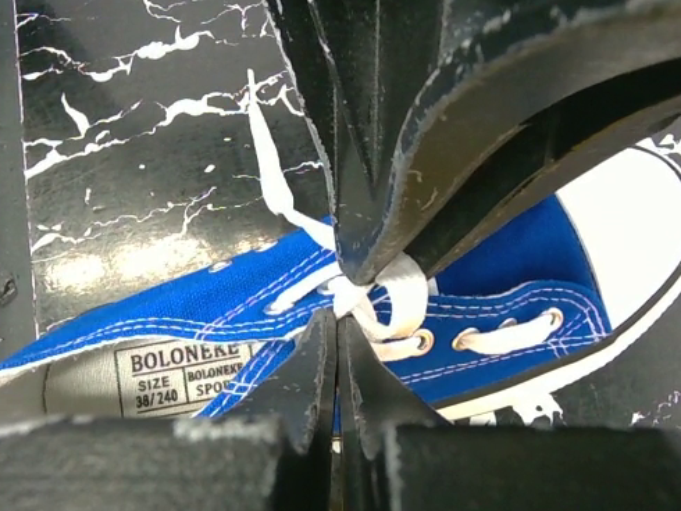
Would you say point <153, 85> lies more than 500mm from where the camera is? No.
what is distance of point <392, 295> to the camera Its depth is about 139mm.
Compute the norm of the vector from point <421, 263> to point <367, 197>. It's about 30mm.
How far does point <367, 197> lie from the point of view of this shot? Looks like 115mm.
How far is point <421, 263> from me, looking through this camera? I'd estimate 138mm.
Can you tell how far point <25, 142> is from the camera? 242mm or so.
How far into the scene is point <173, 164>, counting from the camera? 238mm, roughly.
